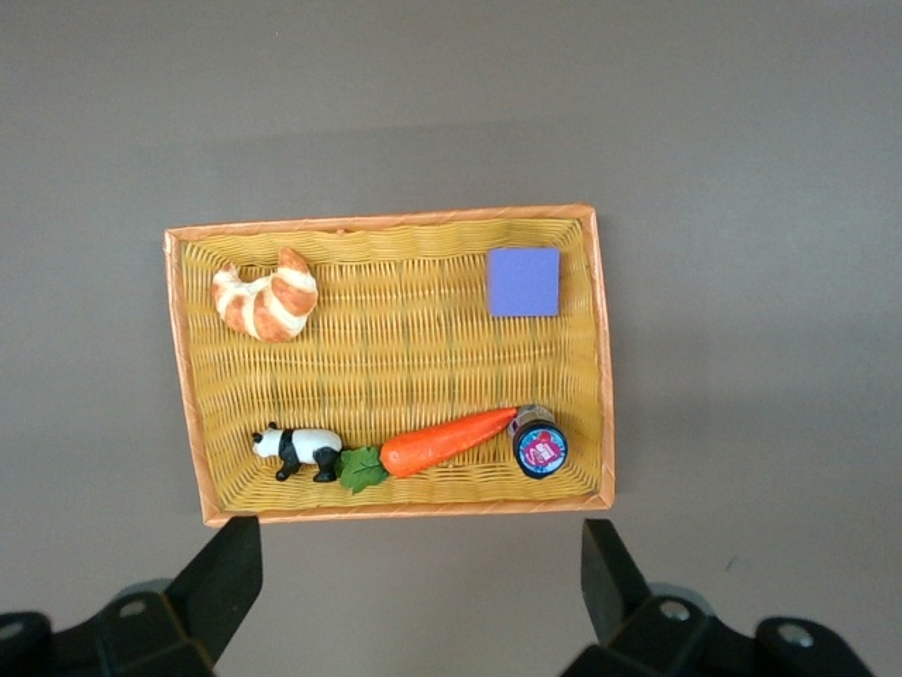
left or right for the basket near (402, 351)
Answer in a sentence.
In the photo, the basket near (402, 351) is found to the left of the gripper.
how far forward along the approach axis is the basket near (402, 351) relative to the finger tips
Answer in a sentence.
The axial distance from the jaws to the basket near (402, 351) is 15.7 inches.
